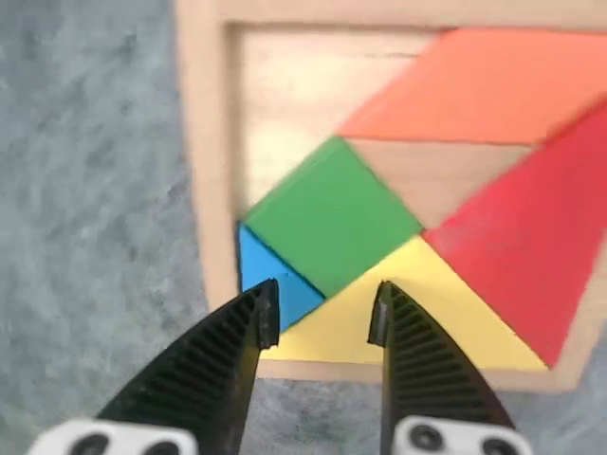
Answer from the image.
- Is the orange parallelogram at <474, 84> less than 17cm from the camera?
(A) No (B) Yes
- B
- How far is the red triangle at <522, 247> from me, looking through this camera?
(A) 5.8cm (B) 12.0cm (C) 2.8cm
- B
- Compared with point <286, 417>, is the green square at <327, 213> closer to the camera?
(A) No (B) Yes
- B
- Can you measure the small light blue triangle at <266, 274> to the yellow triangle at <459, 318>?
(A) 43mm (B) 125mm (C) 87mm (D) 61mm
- D
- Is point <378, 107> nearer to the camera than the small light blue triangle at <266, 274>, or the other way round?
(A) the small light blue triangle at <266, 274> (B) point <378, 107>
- B
